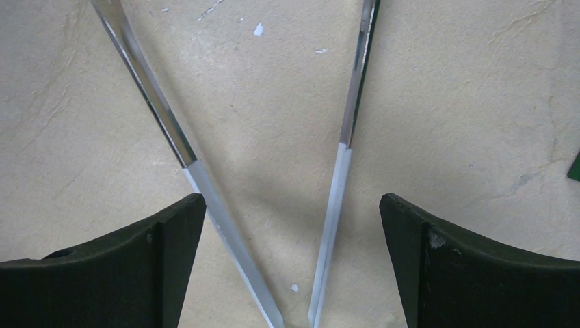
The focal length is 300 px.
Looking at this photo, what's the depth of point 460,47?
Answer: 16.9 cm
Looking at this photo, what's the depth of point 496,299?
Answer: 6.5 cm
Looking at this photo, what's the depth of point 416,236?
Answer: 10.7 cm
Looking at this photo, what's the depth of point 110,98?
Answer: 17.3 cm
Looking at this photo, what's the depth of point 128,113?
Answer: 17.5 cm
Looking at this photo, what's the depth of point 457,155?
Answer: 18.3 cm
